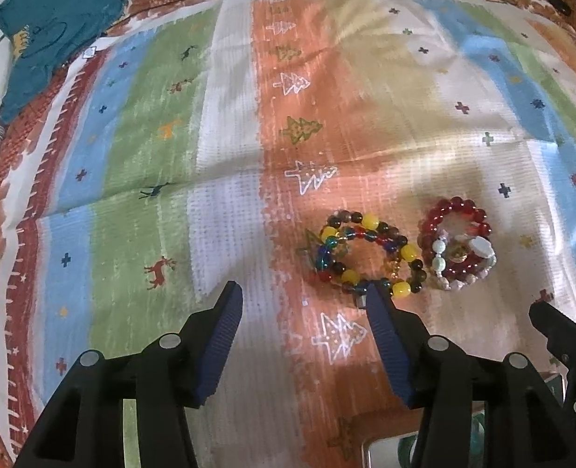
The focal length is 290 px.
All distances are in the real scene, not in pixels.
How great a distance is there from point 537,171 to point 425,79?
6.71 inches

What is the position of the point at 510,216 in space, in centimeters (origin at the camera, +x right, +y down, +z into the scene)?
(21.3, -1.3, 21.4)

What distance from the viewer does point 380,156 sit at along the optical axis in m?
0.241

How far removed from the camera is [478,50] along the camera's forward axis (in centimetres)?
30.2

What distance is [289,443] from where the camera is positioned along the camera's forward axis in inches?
6.51

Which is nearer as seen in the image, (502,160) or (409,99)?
(502,160)

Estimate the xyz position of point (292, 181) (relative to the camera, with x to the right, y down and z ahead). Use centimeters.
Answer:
(0.3, -4.3, 23.5)

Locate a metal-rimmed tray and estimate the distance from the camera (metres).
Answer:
(366, 447), 0.116 metres

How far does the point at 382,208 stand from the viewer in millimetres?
234

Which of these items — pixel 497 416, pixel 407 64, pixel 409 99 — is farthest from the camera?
pixel 407 64

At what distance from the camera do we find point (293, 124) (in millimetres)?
275

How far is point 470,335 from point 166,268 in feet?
0.845

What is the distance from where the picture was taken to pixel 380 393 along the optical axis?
182 mm

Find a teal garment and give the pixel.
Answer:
[56, 22]

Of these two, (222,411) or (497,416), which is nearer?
(497,416)

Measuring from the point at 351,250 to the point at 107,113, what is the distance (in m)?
0.367

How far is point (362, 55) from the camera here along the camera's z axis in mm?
306

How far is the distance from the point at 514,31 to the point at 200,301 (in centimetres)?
71.3

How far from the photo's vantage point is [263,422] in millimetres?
173
